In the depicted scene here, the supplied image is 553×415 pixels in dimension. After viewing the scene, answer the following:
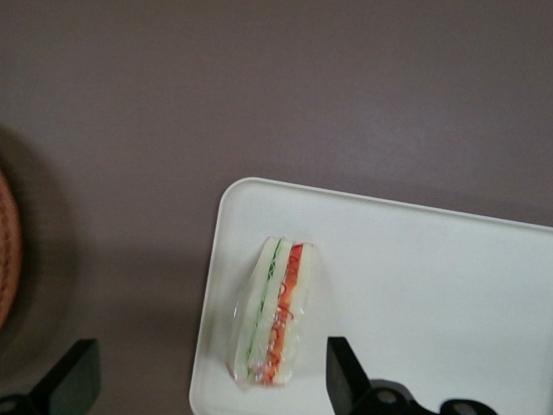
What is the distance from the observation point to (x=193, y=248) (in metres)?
0.41

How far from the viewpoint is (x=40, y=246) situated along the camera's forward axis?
1.332 ft

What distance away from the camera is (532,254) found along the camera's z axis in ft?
1.33

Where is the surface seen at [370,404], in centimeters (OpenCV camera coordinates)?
(2.5, 5.2, 10.2)

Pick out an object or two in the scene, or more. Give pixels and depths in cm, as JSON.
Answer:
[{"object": "sandwich", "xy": [273, 315], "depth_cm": 34.8}, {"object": "tray", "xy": [443, 289], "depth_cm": 40.6}]

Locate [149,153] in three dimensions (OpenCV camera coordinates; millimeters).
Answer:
(-134, -57, 404)

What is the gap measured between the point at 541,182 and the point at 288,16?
30.9 cm

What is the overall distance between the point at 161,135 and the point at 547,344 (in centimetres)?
45.6

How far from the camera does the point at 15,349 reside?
0.41 metres

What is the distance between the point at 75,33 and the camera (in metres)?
0.40

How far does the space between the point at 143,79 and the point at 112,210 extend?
0.14 metres

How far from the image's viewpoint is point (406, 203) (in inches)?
15.90

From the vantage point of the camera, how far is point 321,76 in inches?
15.82

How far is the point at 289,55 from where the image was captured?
1.317 ft

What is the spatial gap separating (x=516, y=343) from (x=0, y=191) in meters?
0.53
